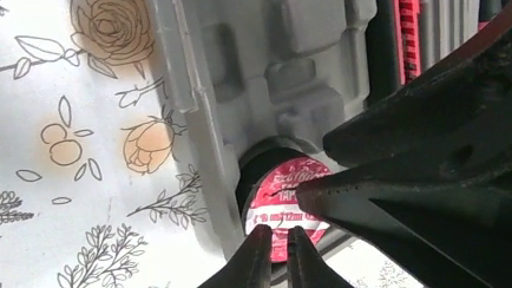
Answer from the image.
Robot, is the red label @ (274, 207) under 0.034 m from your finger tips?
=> yes
